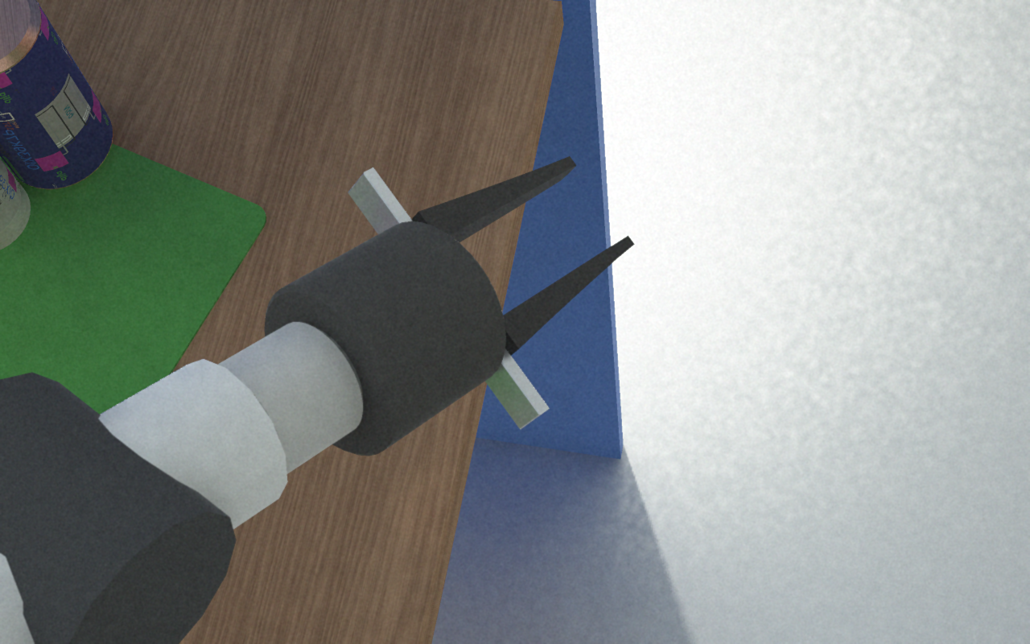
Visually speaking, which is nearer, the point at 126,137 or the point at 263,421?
the point at 263,421

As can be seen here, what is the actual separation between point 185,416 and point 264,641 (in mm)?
301

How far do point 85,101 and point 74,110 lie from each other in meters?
0.013

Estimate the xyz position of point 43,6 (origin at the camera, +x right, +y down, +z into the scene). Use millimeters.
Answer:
(-303, -203, 929)

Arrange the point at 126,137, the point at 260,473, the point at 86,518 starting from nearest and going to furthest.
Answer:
1. the point at 86,518
2. the point at 260,473
3. the point at 126,137

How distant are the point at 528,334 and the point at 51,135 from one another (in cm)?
38.2

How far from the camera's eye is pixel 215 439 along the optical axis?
0.472m

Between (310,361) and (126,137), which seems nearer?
(310,361)

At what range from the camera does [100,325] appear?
0.825 m

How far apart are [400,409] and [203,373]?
0.234ft

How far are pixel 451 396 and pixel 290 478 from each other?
0.260 m

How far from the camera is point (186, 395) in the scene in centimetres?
47.7

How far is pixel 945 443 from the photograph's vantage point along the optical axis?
68.13 inches

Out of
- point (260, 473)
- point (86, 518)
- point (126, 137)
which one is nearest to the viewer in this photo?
point (86, 518)

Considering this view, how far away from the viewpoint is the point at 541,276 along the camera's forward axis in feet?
4.389

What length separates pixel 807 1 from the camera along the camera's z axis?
2.018 meters

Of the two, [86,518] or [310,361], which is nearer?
[86,518]

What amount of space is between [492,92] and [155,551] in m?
0.495

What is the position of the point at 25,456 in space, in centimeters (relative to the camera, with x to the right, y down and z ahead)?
(-14.8, 4.1, 43.8)

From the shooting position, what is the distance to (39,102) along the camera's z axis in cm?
79.3

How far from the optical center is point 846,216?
187.1cm

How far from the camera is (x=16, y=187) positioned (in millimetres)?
844

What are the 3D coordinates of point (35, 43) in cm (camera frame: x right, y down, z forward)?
(-25.5, -14.8, 76.7)
